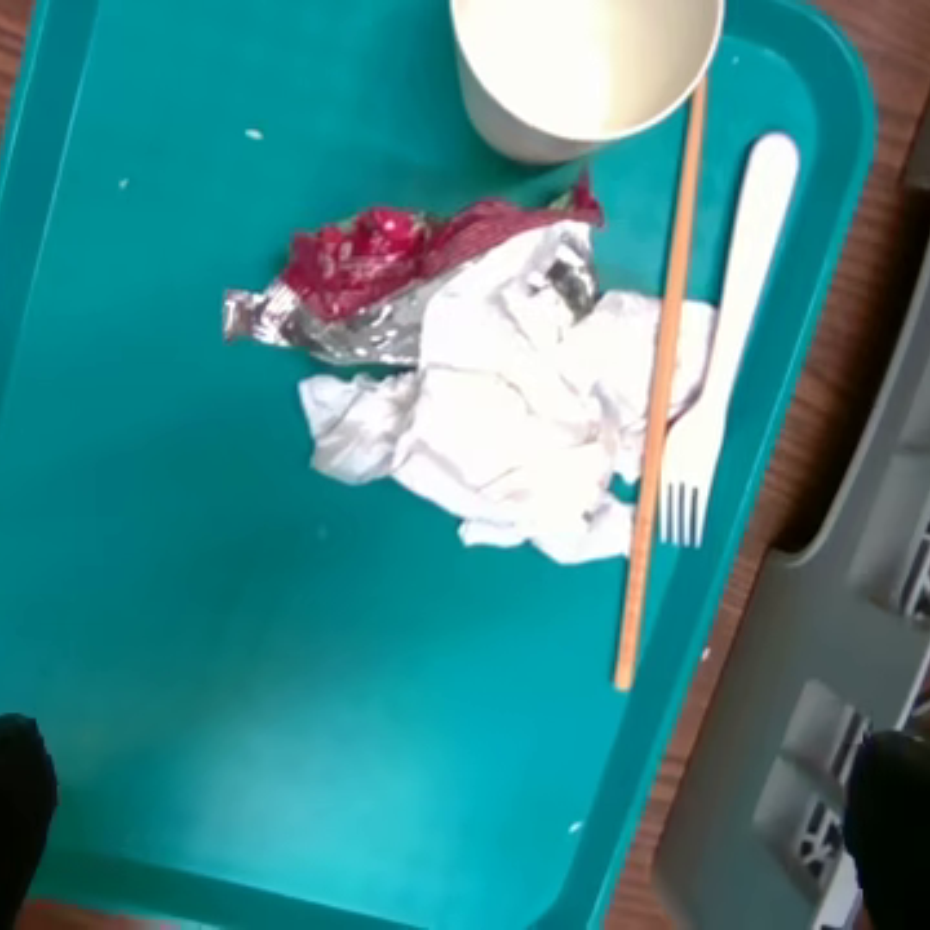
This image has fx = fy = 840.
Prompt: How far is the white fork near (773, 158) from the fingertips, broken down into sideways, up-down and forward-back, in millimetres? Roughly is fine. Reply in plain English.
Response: Approximately 121 mm to the right, 38 mm up and 262 mm forward.

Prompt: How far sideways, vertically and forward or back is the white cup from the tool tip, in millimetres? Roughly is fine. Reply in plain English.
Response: Travel 38 mm to the right, 69 mm up and 195 mm forward.

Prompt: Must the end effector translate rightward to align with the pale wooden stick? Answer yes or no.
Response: yes

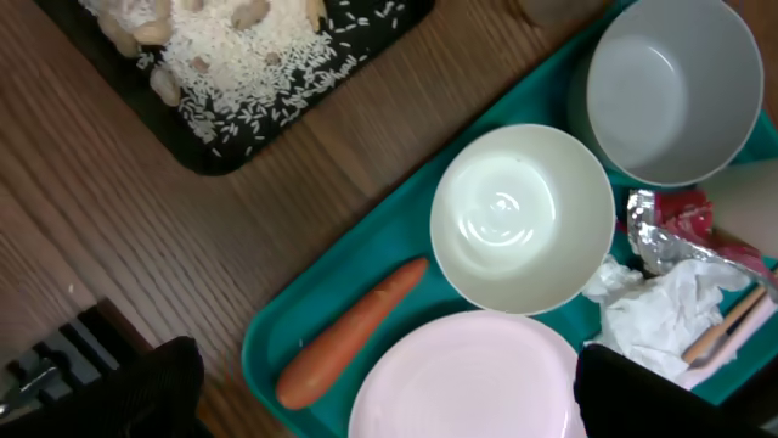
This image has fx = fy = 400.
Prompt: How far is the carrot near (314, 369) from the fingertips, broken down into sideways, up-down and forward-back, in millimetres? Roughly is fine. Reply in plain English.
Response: Approximately 49 mm to the left, 129 mm down and 118 mm forward.

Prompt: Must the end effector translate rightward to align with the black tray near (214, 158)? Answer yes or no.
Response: no

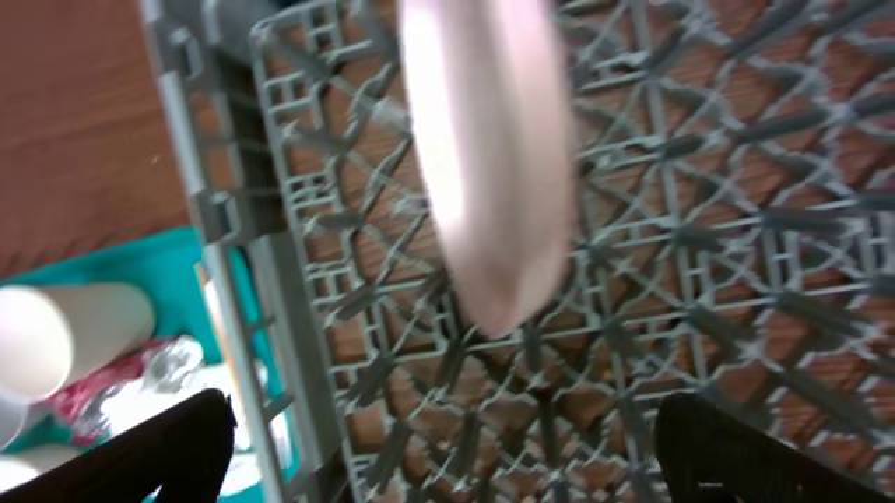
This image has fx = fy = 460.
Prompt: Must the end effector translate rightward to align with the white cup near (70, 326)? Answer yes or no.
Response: no

